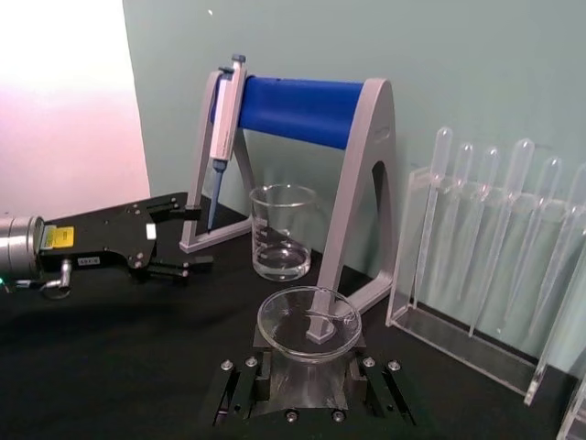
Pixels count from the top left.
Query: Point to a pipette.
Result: column 224, row 119
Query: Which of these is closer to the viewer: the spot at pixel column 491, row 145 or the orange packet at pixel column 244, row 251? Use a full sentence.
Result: I'd need a view that shows the orange packet, and this one doesn't.
